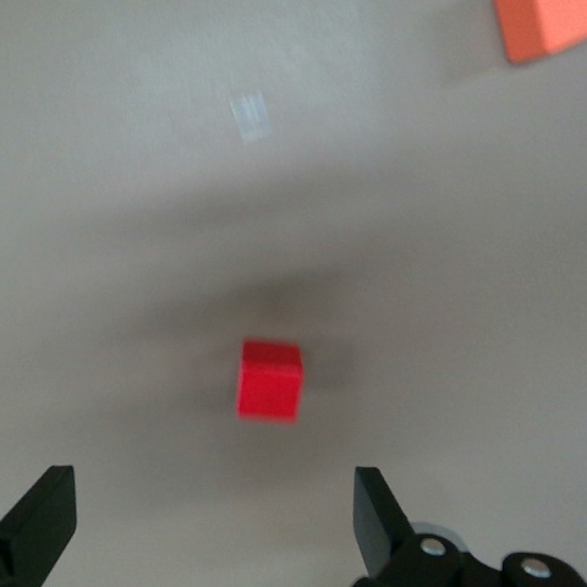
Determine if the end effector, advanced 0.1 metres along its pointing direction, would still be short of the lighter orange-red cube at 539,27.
yes

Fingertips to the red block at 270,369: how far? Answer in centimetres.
21.0

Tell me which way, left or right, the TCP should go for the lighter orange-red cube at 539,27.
right

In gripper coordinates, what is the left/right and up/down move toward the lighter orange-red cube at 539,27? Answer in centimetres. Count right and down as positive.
[19.5, -22.0]

